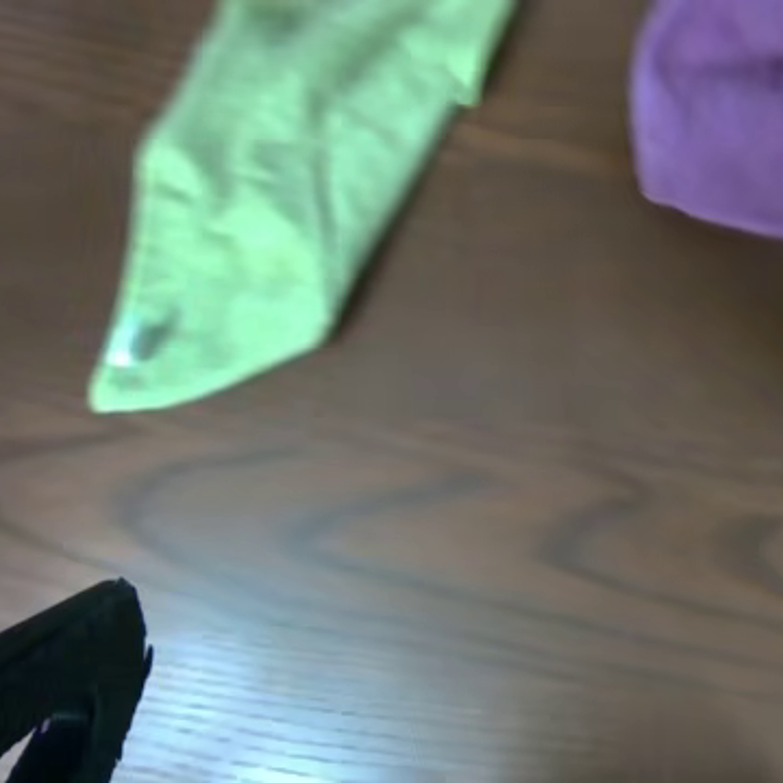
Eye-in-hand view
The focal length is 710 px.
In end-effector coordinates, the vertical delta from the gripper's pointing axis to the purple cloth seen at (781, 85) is 0.06 metres up.
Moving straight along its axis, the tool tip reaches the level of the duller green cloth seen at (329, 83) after 0.34 metres.
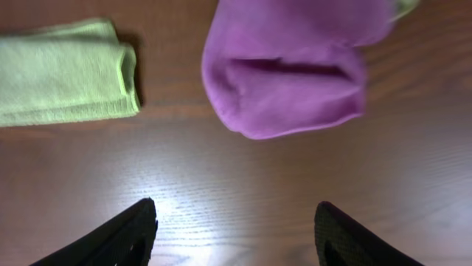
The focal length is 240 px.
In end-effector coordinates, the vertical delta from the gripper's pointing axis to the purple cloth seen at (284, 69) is 0.03 metres up.
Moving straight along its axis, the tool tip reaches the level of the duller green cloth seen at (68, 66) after 0.17 metres.
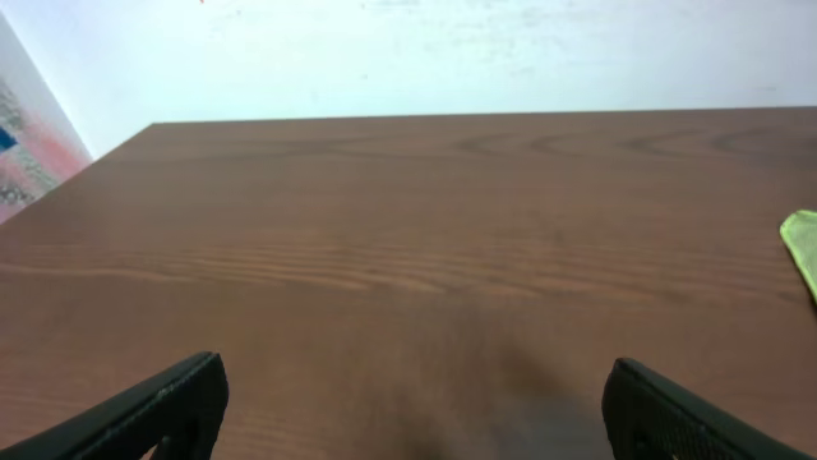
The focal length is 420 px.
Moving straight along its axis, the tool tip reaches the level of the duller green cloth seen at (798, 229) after 0.24 metres.
